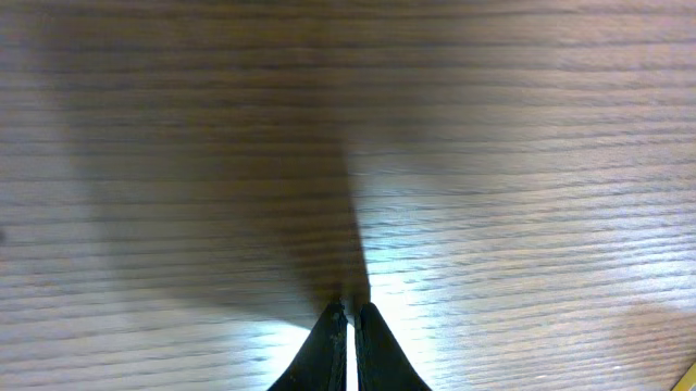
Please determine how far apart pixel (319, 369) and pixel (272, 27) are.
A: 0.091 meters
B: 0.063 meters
B
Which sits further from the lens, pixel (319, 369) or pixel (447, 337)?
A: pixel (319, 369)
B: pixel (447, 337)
B
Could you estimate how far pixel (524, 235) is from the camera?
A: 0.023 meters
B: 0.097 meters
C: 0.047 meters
B
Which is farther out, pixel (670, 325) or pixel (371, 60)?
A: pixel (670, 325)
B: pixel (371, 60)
A
